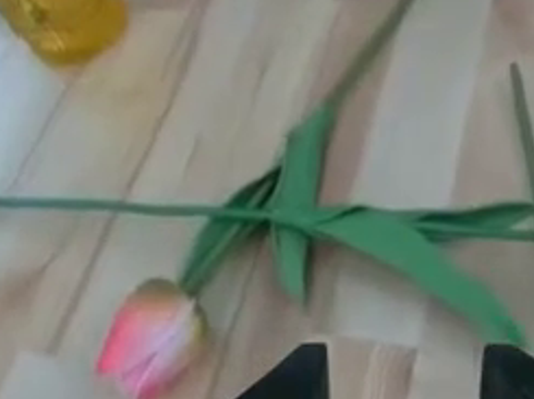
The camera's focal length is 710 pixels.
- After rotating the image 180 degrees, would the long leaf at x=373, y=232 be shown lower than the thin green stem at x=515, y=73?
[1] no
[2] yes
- 1
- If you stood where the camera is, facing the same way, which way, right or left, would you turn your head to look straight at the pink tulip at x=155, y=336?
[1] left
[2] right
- 1
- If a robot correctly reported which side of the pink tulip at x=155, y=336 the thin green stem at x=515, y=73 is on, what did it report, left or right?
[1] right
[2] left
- 1
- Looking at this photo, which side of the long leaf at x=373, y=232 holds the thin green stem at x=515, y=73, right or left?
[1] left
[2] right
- 2
